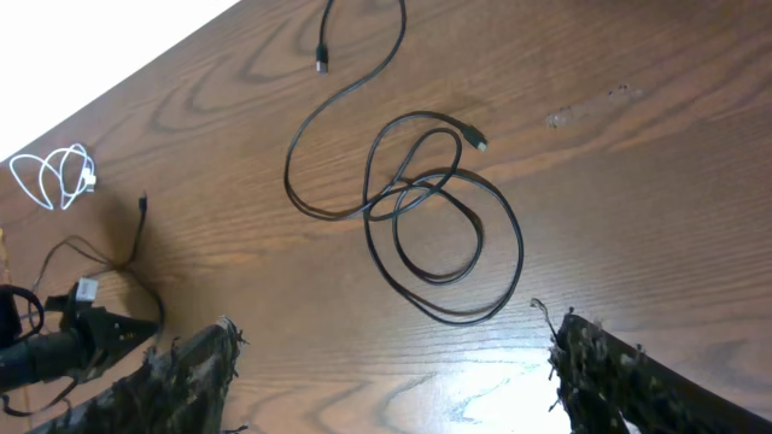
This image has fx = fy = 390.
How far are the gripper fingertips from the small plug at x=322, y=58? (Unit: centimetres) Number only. 44.6
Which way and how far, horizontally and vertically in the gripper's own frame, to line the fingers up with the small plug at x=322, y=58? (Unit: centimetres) left by 7.5, up by 4.7
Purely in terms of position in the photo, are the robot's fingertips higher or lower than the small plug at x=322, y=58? lower
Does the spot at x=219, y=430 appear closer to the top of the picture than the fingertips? no
